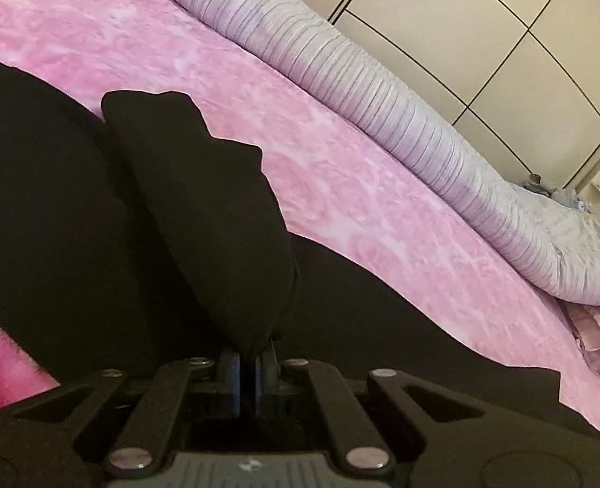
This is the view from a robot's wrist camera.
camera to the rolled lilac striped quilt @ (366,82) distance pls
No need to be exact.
0.78 m
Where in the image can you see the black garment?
(2,192)
